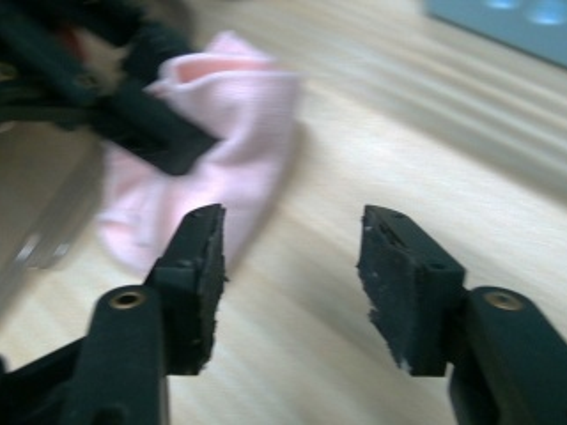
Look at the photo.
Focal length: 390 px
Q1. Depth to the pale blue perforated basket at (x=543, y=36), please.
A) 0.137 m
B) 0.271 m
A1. A

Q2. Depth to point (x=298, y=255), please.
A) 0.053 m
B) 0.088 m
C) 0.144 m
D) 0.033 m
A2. C

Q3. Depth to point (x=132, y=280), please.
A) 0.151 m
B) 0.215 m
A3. A

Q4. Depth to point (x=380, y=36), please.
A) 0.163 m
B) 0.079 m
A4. A

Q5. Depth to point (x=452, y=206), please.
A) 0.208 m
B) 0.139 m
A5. B

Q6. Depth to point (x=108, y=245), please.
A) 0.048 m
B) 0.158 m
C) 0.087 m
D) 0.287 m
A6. B

